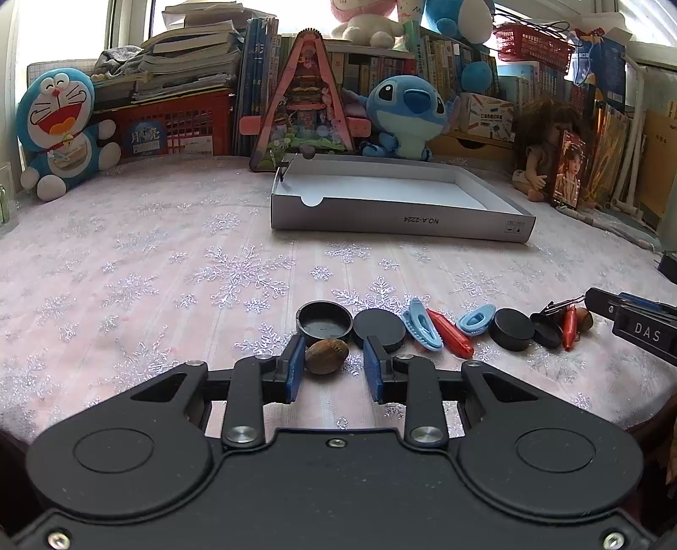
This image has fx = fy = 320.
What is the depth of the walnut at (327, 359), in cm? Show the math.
Physical span ≈ 1.9 cm
Opposite edges: (327, 338), (327, 375)
Span in pixels = 375 − 338 = 37 px
Depth = focal length × physical span ÷ span in pixels = 320 × 1.9 ÷ 37 = 16.4 cm
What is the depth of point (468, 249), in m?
0.302
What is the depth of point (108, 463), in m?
0.040
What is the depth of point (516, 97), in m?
0.568
